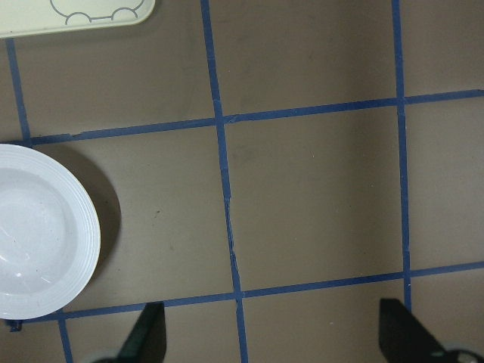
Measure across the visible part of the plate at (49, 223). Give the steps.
Real size ≈ 19.8 cm
Edge pixels: (50, 157), (50, 312)
Size in pixels = 312 - 157 = 155 px
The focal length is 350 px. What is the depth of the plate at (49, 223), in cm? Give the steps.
Depth = focal length * real size / size in pixels = 350 * 19.8 / 155 = 44.7 cm
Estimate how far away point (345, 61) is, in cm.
44.9
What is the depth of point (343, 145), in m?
0.464
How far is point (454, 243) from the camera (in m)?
0.489
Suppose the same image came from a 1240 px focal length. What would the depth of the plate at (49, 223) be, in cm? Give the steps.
Depth = focal length * real size / size in pixels = 1240 * 19.8 / 155 = 158.4 cm
